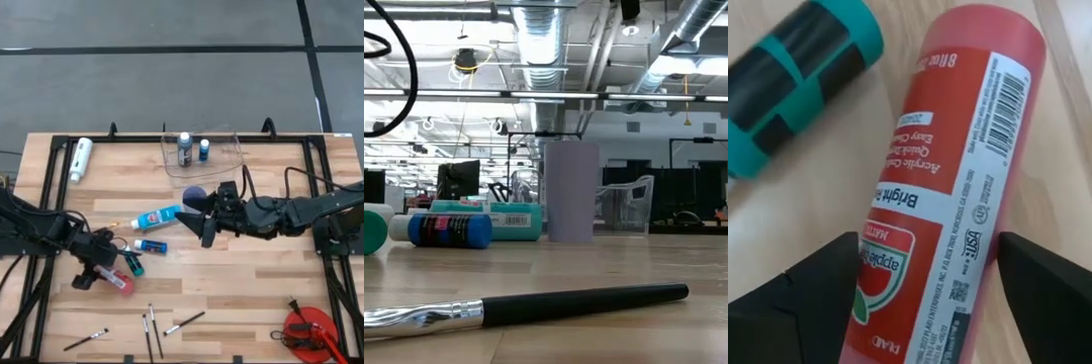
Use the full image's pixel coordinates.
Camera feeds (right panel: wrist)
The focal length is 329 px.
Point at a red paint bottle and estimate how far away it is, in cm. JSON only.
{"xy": [954, 172], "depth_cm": 9.6}
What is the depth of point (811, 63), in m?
0.111
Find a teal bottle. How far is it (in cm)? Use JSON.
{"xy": [762, 101], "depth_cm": 10.6}
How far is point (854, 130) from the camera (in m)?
0.144
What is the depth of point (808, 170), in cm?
13.8
